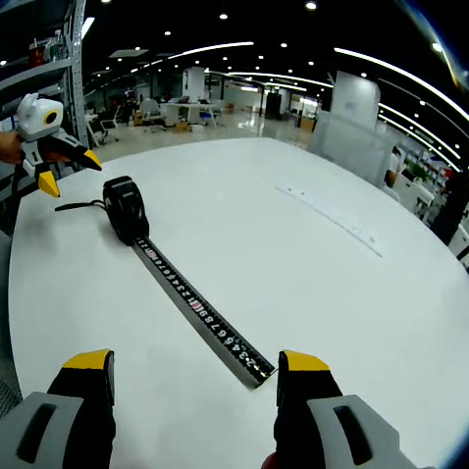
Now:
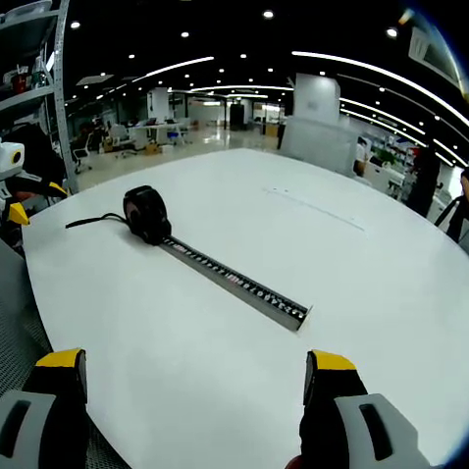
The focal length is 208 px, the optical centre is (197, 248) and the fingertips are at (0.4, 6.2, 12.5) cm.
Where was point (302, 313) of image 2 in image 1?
[266, 372]
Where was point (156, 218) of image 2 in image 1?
[130, 215]
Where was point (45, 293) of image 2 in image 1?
[18, 281]
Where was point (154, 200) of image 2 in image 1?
[128, 195]
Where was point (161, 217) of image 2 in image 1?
[136, 214]
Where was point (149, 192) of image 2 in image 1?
[125, 185]
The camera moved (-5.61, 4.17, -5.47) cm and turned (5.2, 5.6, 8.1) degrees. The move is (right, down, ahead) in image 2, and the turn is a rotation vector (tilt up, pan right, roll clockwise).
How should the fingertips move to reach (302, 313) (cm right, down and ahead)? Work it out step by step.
Match in image 1: (266, 372)
Lens distortion: too large to triangulate
Estimated depth ≈ 20.6 cm
Right of the camera ≈ 11.9 cm
Down from the camera ≈ 7.4 cm
Offset = (right, down, depth) − fingertips = (11.9, 7.4, 20.6) − (0.4, 6.2, 12.5) = (11.5, 1.2, 8.1) cm
Between the fingers? no
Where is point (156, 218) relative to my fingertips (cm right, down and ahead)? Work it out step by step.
Match in image 1: (130, 215)
Lens distortion: small
With the camera's turn undone = (130, 215) rotated by (-5.2, -5.6, -8.1) degrees = (105, 245)
Disparity in x = 105 − 156 = -51 px
Pixels from centre = 105 − 197 = -92 px
Depth = (focal length × move right − pixels from centre × move ahead) / disparity = (208 × (-5.61) − (-92) × (-5.47)) / (-51) = (-1166.88 − 503.24) / (-51) = -1670.12 / (-51) = 32.7 cm
Right of the camera ≈ -6.6 cm
Down from the camera ≈ -4.8 cm
Offset = (right, down, depth) − fingertips = (-6.6, -4.8, 32.7) − (0.4, 6.2, 12.5) = (-7.0, -11.0, 20.2) cm
Between the fingers? no
